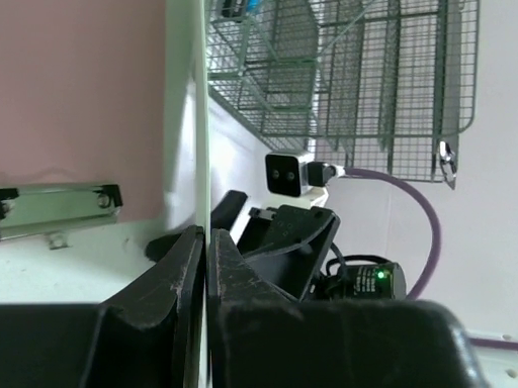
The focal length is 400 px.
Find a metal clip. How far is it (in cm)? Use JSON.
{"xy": [17, 211], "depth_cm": 21.3}
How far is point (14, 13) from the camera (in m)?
0.206
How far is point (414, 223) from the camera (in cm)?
77.5
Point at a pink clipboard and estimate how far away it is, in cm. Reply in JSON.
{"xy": [31, 43], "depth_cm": 21.6}
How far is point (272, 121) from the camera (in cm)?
55.5
